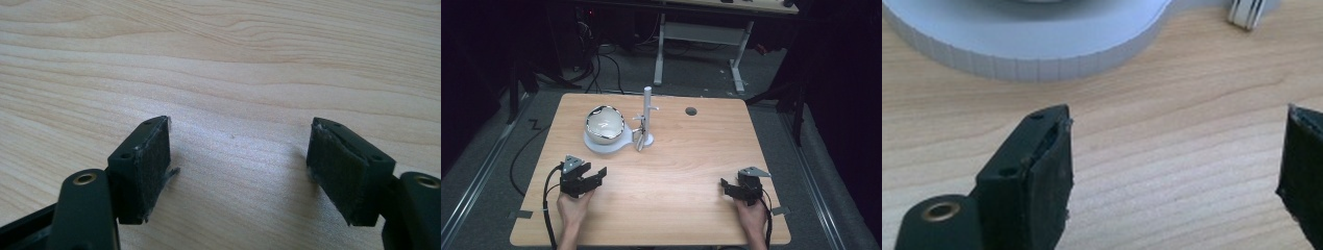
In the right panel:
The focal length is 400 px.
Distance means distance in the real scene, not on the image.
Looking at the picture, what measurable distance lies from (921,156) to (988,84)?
46mm

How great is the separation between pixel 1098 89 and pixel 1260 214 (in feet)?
0.319

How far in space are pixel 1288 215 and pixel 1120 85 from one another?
4.00 inches

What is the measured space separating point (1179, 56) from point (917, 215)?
183 mm

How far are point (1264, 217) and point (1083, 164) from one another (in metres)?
0.083

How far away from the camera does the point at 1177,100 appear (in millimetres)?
206

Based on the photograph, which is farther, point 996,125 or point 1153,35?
point 1153,35

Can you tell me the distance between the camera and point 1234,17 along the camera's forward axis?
243 mm

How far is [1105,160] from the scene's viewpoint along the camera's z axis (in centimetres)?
18.1

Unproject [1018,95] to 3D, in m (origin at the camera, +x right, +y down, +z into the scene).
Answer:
(-0.040, -0.014, 0.197)

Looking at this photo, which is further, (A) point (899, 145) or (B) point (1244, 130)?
(B) point (1244, 130)

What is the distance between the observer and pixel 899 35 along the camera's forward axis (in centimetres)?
20.9

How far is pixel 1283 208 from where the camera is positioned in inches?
6.92

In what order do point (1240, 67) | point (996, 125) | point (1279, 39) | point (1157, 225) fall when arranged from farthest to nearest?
point (1279, 39) > point (1240, 67) > point (996, 125) > point (1157, 225)

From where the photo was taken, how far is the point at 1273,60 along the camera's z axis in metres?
0.235

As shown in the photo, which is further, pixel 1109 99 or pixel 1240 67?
pixel 1240 67

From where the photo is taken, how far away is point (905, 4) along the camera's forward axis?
8.12 inches

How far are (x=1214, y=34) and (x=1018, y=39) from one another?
0.119m

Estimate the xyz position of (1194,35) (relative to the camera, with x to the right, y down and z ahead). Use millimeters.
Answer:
(56, -54, 238)

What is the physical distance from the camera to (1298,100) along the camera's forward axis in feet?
0.711

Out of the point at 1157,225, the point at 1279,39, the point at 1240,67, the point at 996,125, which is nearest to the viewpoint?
the point at 1157,225

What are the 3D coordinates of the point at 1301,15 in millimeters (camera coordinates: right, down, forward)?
(139, -76, 266)

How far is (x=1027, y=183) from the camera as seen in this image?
0.073m
